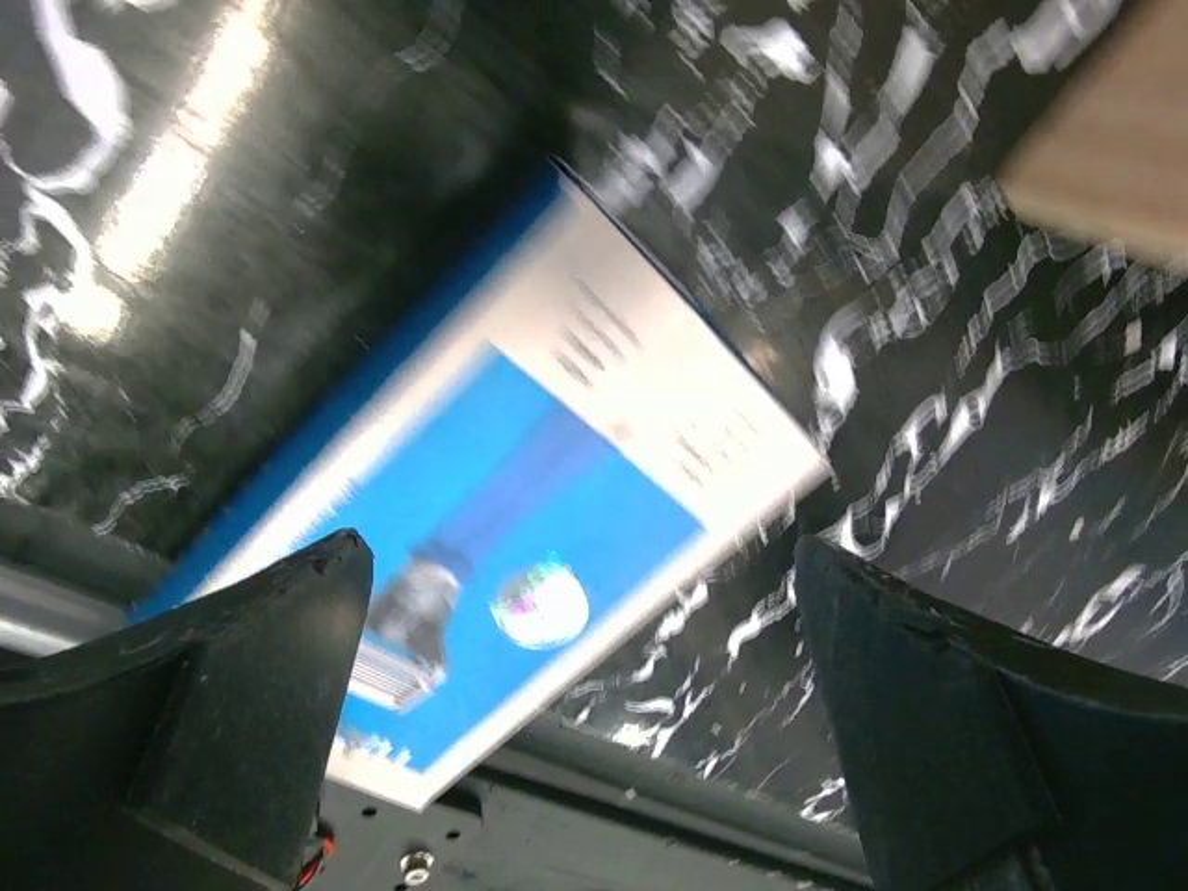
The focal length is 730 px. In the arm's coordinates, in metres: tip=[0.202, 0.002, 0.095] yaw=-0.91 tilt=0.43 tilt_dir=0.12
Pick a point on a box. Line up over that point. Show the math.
Box: pixel (554, 446)
Spot straight below the gripper: (544, 434)
Error right in the picture ≈ 0.002 m
Error up in the picture ≈ -0.004 m
Picture right, in the arm's axes = (cos(yaw), sin(yaw)) = (cos(-0.91), sin(-0.91)) = (0.614, -0.790)
Picture up, in the arm's axes = (-sin(yaw), cos(yaw)) = (0.790, 0.614)
Move = error right × picture right + error up × picture up = 0.002 × (0.614, -0.790) + (-0.004) × (0.790, 0.614) = (-0.002, -0.004) m
New position = tip + move = (0.202, 0.002) + (-0.002, -0.004) = (0.200, -0.002) m
Distance to move = √((-0.002)² + (-0.004)²) = 0.004 m
Lined up before the move (within 0.02 m)? 0.004 < 0.02, so yes
